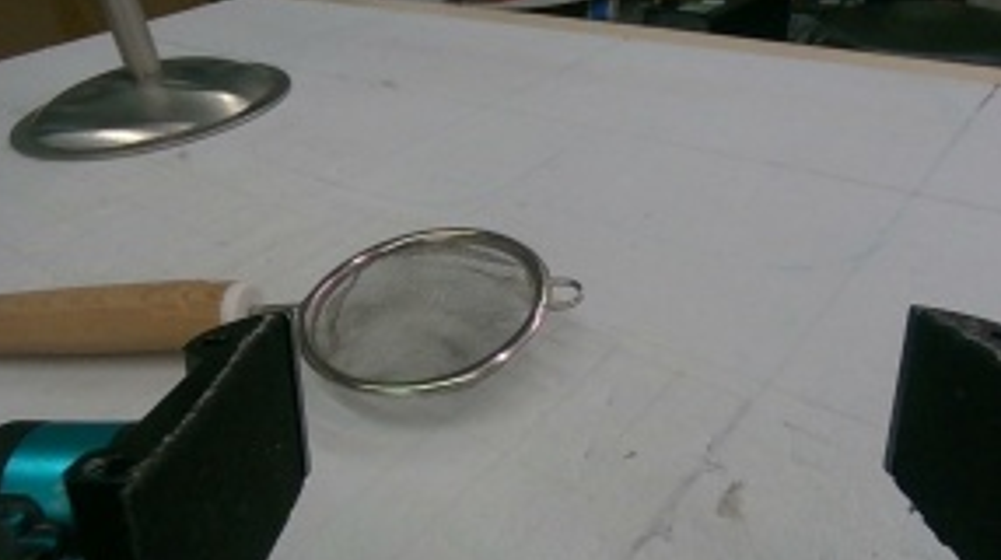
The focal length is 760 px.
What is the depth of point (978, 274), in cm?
22.4
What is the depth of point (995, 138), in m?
0.298
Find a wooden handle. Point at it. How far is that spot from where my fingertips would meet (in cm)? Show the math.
Where the fingertips would meet: at (577, 365), depth ≈ 11.2 cm
Wooden handle: at (117, 316), depth ≈ 21.7 cm
Forward = object depth - fingertip depth = 21.7 - 11.2 = 10.5 cm
Right of the fingertips ≈ -12.3 cm
Down from the fingertips ≈ -0.8 cm
Total distance = √(forward² + right² + down²) = √(10.5² + (-12.3)² + (-0.8)²) = 16.2 cm
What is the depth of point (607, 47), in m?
0.445
